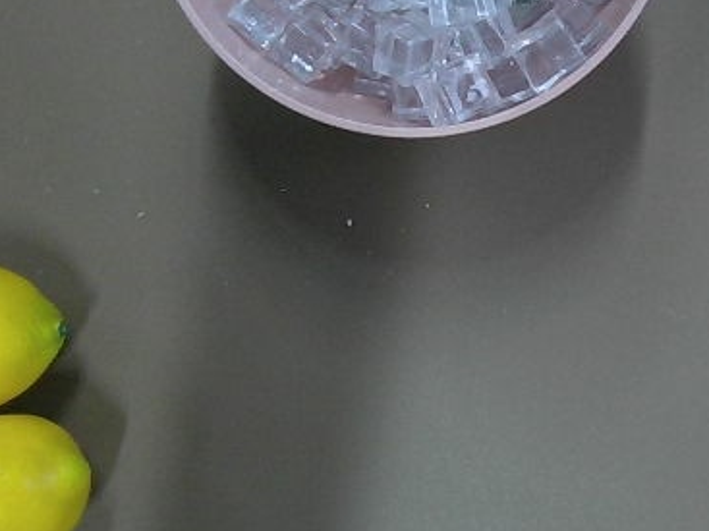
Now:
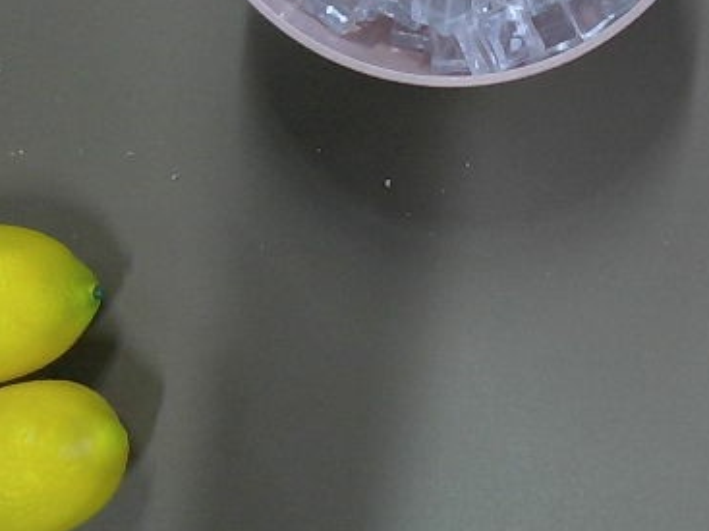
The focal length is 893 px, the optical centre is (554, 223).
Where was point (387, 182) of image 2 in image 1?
[348, 221]
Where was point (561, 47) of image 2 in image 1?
[516, 98]
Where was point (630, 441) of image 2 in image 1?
[582, 472]
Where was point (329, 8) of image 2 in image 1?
[294, 57]
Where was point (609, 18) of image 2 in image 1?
[561, 72]
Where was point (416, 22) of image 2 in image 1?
[377, 72]
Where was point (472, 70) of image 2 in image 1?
[430, 120]
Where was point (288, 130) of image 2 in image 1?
[253, 170]
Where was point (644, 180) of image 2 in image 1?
[596, 221]
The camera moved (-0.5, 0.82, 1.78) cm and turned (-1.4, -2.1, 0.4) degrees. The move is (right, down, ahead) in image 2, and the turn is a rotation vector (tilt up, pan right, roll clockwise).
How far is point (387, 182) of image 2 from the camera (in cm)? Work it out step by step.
Match in image 1: (348, 221)
Lens distortion: small
Corrected for the turn = (348, 221) rotated by (1.4, 2.1, -0.4) degrees = (382, 201)
Disparity in y = 201 - 182 = 19 px
Pixels from centre = 201 - 223 = -22 px
Depth = (focal length × move down - pixels from centre × move ahead) / disparity = (893 × 0.82 - (-22) × 1.78) / 19 = (732.26 - (-39.16)) / 19 = 771.42 / 19 = 40.6 cm
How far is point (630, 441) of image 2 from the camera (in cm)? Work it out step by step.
Match in image 1: (582, 472)
Lens distortion: small
Corrected for the turn = (582, 472) rotated by (1.4, 2.1, -0.4) degrees = (616, 449)
Disparity in x = 616 - 630 = -14 px
Pixels from centre = 616 - 554 = 62 px
Depth = (focal length × move right - pixels from centre × move ahead) / disparity = (893 × (-0.5) - 62 × 1.78) / (-14) = (-446.5 - 110.36) / (-14) = -556.86 / (-14) = 39.8 cm
